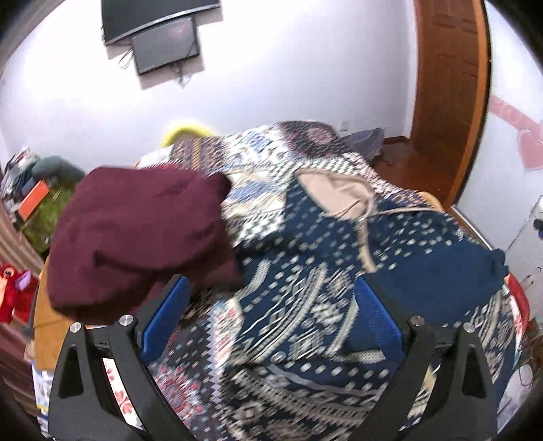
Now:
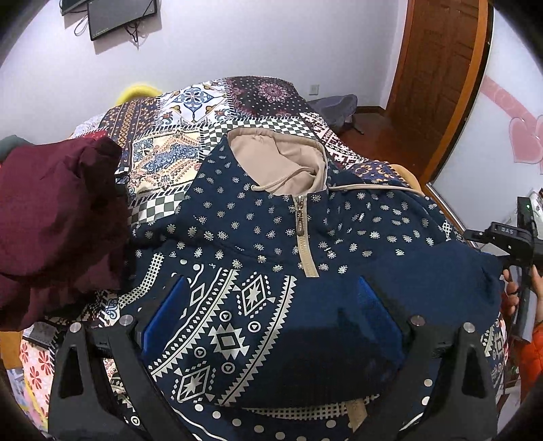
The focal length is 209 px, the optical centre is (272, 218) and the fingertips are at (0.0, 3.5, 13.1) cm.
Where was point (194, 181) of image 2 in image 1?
[285, 210]
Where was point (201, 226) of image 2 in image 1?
[298, 240]
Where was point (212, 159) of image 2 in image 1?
[292, 194]
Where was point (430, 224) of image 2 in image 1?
[447, 231]
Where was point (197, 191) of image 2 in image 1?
[290, 216]
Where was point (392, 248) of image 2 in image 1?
[422, 249]
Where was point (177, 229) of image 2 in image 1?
[281, 242]
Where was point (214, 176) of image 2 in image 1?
[297, 206]
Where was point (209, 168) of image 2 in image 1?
[292, 200]
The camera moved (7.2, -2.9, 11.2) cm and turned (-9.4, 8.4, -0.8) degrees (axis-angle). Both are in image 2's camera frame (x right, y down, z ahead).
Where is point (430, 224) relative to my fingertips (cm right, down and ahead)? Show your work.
In image 1: (447, 231)
Lens distortion: too large to triangulate
Depth by eye ~ 20.8 cm
Right of the camera ~ 19.8 cm
Down from the camera ~ 0.7 cm
Offset = (right, down, depth) - fingertips = (19.8, 0.7, 20.8) - (0.0, 3.5, 13.1) = (19.8, -2.8, 7.7) cm
Would closing now pinch that exact spot? no
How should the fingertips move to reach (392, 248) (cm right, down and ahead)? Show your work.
In image 1: (422, 249)
Lens distortion: too large to triangulate
Depth by eye ~ 20.7 cm
Right of the camera ~ 13.6 cm
Down from the camera ~ 3.3 cm
Offset = (right, down, depth) - fingertips = (13.6, 3.3, 20.7) - (0.0, 3.5, 13.1) = (13.6, -0.2, 7.6) cm
Would closing now pinch that exact spot? no
